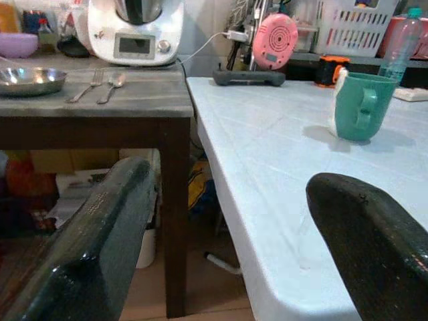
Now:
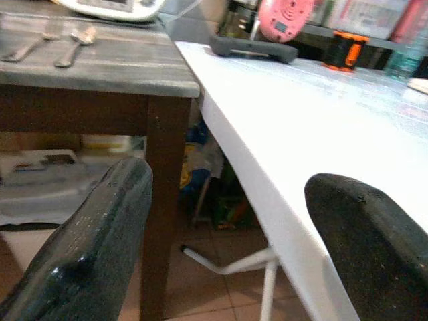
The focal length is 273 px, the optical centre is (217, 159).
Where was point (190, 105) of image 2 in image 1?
[189, 124]
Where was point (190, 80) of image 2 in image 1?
[188, 105]
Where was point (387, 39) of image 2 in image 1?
[373, 57]
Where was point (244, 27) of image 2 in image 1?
[243, 61]
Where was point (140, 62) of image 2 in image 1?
[154, 96]
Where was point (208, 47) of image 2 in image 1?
[212, 79]
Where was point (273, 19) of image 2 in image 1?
[263, 52]
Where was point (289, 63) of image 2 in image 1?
[281, 86]
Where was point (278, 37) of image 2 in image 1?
[270, 66]
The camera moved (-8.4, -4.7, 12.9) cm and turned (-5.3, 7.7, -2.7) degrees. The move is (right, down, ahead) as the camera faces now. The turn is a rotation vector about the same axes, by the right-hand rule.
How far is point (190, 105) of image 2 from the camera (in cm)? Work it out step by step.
Same point in image 1: (189, 124)
Lens distortion: small
Without the rotation = (189, 124) rotated by (5.3, -7.7, 2.7) degrees = (153, 95)
Parallax in x = 153 - 190 = -37 px
Pixels from centre = 153 - 217 = -64 px
Depth = (focal length * move right - pixels from centre * move ahead) / parallax = (273 * (-8.4) - (-64) * 12.9) / (-37) = (-2293.2 - (-825.6)) / (-37) = -1467.6 / (-37) = 39.7 cm
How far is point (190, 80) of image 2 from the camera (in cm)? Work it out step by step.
Same point in image 1: (188, 105)
Lens distortion: small
Without the rotation = (188, 105) rotated by (5.3, -7.7, 2.7) degrees = (152, 74)
Parallax in x = 152 - 190 = -38 px
Pixels from centre = 152 - 217 = -65 px
Depth = (focal length * move right - pixels from centre * move ahead) / parallax = (273 * (-8.4) - (-65) * 12.9) / (-38) = (-2293.2 - (-838.5)) / (-38) = -1454.7 / (-38) = 38.3 cm
